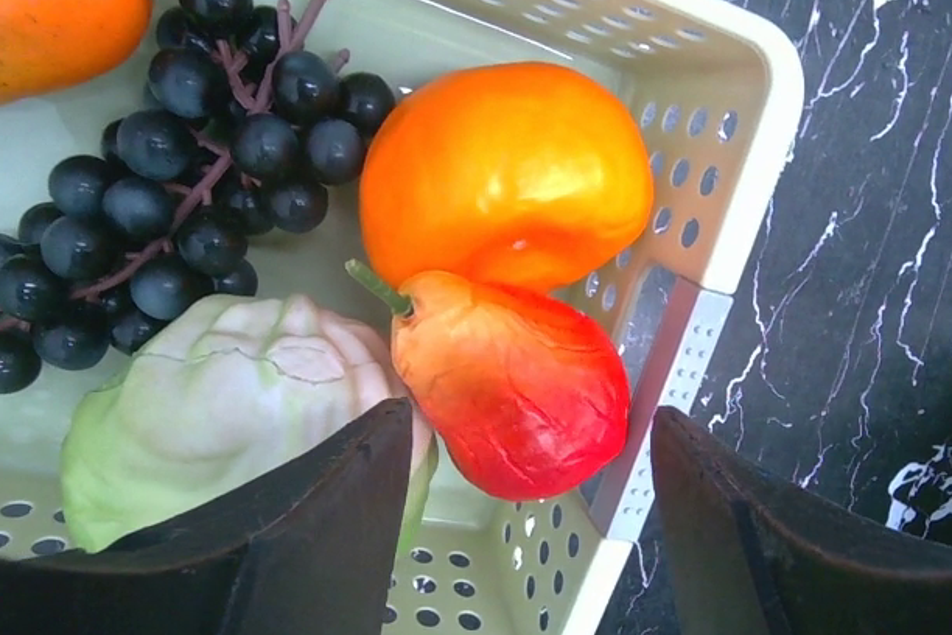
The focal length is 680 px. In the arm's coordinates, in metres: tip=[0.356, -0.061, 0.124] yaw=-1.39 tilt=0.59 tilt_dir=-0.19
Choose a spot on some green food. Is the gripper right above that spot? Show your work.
Green food: at (260, 374)
Spot straight below the gripper: (518, 399)
Gap right in the picture ~ -0.059 m
Gap up in the picture ~ 0.005 m
Picture right, in the arm's axes = (cos(yaw), sin(yaw)) = (cos(-1.39), sin(-1.39)) = (0.180, -0.984)
Picture up, in the arm's axes = (-sin(yaw), cos(yaw)) = (0.984, 0.180)
Move = gap right * picture right + gap up * picture up = -0.059 * (0.180, -0.984) + 0.005 * (0.984, 0.180) = (-0.006, 0.059) m
Target = tip + move = (0.356, -0.061) + (-0.006, 0.059) = (0.350, -0.002) m
Distance to move = sqrt((-0.006)**2 + 0.059**2) = 0.059 m
Lined up (within 0.02 m)? 0.059 >= 0.02, so no
